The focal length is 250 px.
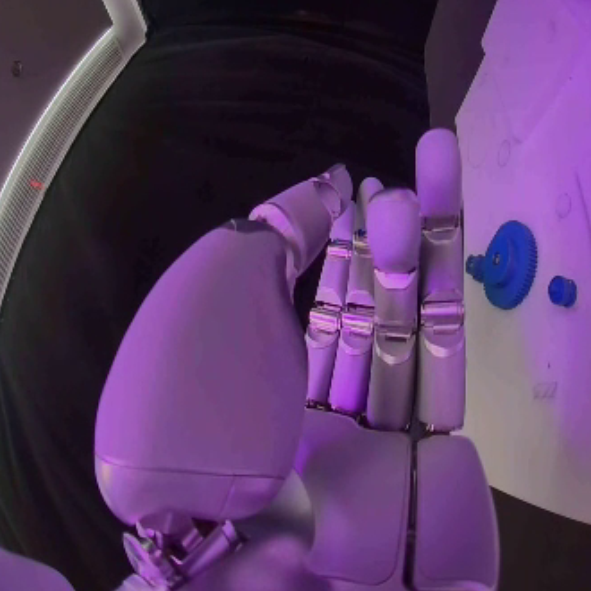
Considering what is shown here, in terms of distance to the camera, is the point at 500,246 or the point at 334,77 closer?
the point at 500,246

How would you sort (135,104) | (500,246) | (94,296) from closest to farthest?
(500,246)
(94,296)
(135,104)

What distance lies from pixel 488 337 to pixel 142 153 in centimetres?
120.4

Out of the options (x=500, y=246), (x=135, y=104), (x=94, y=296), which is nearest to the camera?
(x=500, y=246)

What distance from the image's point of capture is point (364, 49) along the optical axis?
81.1 centimetres

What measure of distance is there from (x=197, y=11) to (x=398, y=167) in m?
1.42

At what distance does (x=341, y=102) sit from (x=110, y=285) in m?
1.01

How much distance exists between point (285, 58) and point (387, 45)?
466 millimetres

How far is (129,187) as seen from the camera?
829mm

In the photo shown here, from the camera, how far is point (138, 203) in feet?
2.62

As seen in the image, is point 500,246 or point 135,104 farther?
point 135,104

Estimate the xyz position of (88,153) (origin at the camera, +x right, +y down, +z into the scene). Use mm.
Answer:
(-1150, -611, 951)

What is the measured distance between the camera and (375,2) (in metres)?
0.74

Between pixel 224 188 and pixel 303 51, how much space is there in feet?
2.09

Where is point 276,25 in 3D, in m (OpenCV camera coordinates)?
(-0.080, -1.083, 0.921)

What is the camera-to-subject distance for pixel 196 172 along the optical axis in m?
0.78

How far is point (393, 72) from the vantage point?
0.77 m

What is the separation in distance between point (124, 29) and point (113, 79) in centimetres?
32.2

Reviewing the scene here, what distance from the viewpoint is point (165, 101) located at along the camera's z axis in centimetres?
91.3

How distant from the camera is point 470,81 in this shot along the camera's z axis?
0.25 metres

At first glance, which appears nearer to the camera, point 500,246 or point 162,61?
point 500,246

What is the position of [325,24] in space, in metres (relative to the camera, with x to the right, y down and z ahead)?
(0.162, -1.045, 0.882)

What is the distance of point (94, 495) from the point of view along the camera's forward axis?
515 millimetres
